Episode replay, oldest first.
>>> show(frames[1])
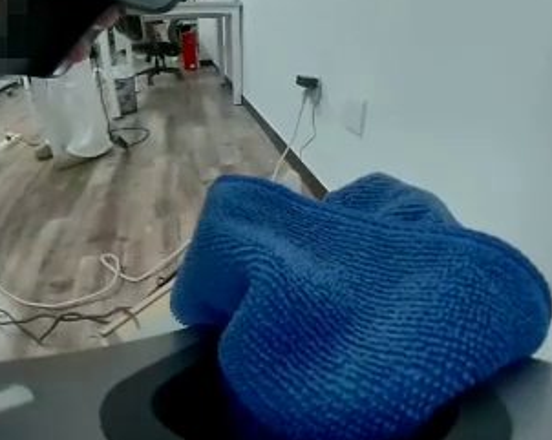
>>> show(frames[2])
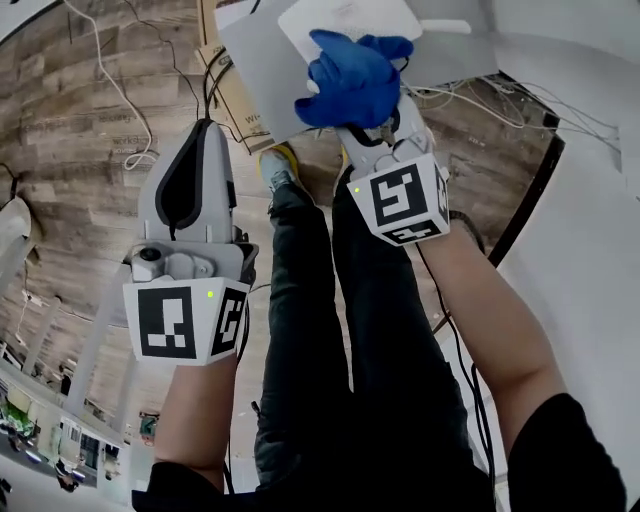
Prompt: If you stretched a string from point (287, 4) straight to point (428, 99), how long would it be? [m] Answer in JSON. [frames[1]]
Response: {"answer_m": 0.813}

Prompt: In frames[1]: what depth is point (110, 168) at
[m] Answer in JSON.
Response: {"answer_m": 1.215}

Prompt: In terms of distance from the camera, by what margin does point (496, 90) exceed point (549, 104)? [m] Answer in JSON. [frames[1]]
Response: {"answer_m": 0.066}

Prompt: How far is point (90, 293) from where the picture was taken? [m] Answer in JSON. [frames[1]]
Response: {"answer_m": 0.671}

